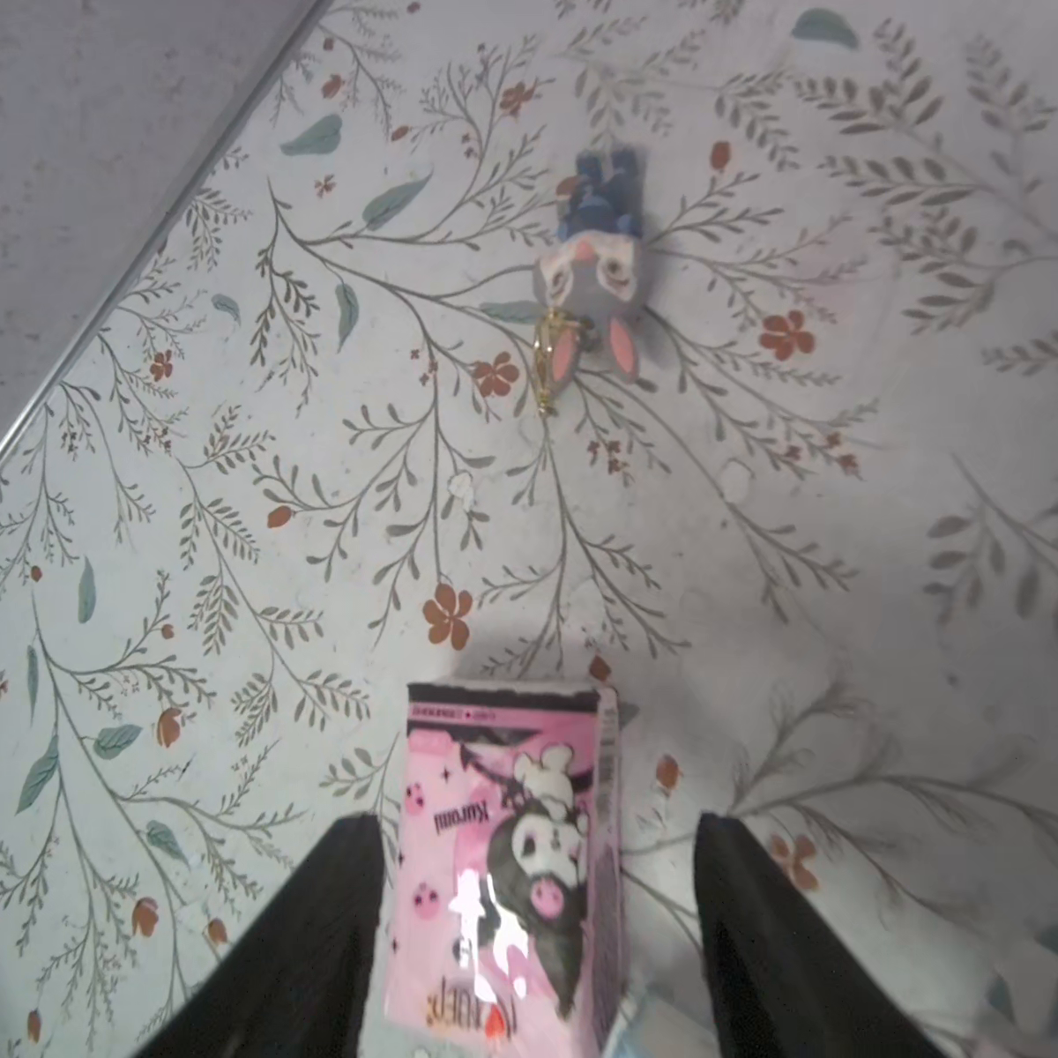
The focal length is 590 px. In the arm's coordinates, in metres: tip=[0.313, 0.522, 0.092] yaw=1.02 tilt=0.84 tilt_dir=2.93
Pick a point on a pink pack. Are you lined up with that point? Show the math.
Pink pack: at (513, 880)
Where the gripper would land if it went straight down: (609, 815)
Offset right in the picture: about -0.020 m
Offset up in the picture: about -0.013 m
Picture right, in the arm's axes = (cos(yaw), sin(yaw)) = (cos(1.02), sin(1.02)) = (0.523, 0.852)
Picture up, in the arm's axes = (-sin(yaw), cos(yaw)) = (-0.852, 0.523)
Move = offset right * picture right + offset up * picture up = -0.020 * (0.523, 0.852) + (-0.013) * (-0.852, 0.523) = (0.001, -0.024) m
Target = tip + move = (0.313, 0.522) + (0.001, -0.024) = (0.314, 0.498) m
Distance to move = sqrt(0.001^2 + (-0.024)^2) = 0.024 m
Lined up (within 0.02 m)? 0.024 >= 0.02, so no
